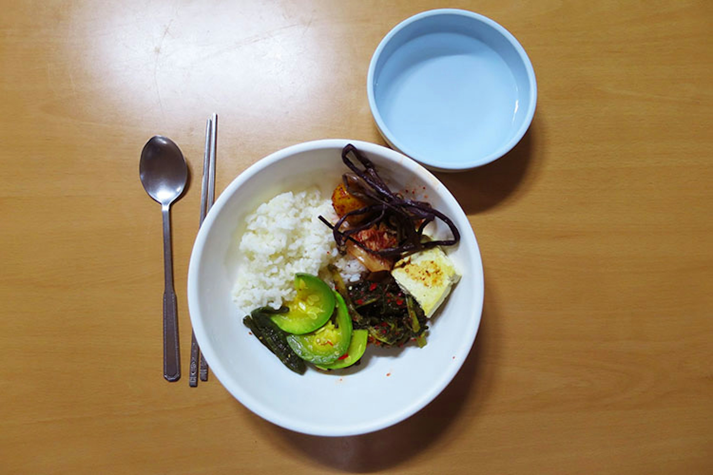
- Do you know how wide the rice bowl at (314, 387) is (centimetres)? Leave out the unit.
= 21.9
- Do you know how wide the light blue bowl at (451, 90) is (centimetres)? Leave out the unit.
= 13.2
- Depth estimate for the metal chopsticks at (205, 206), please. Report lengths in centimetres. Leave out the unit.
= 53.5
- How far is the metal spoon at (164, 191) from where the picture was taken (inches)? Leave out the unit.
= 21.0
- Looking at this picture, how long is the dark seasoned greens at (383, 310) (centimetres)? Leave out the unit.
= 9.3
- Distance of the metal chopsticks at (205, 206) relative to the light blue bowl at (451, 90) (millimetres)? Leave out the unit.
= 228
